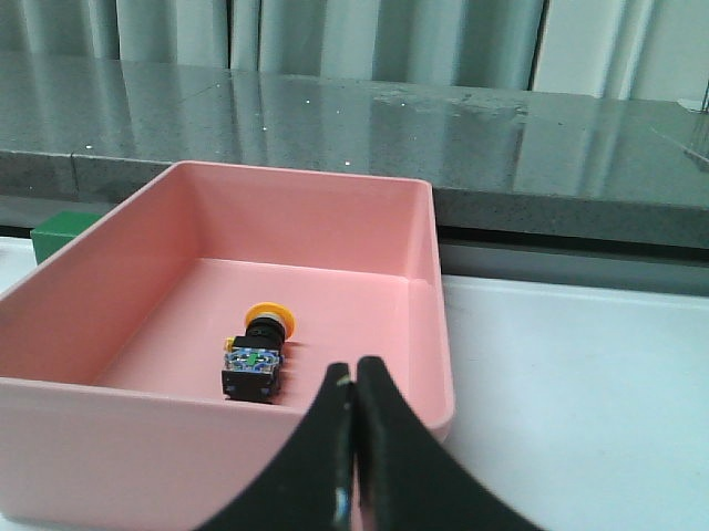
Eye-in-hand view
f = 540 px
i need the depth for the pink bin seen at (432, 278)
Reply in plain English.
Around 0.36 m.

i need the depth for the button seen at (257, 352)
Reply in plain English.
Around 0.37 m.

i need the depth for the spot at (140, 482)
Reply in plain English.
Around 0.26 m.

i need the depth for the spot at (624, 440)
Reply in plain English.
Around 0.37 m.

i need the depth for the spot at (568, 321)
Reply in plain English.
Around 0.50 m.

i need the depth for the spot at (418, 58)
Reply in plain English.
Around 1.09 m.

camera to the spot at (668, 472) distance pls
Reply in plain English.
It's roughly 0.34 m from the lens.

Estimate the camera's range to the spot at (593, 354). Reply in plain English.
About 0.46 m from the camera.

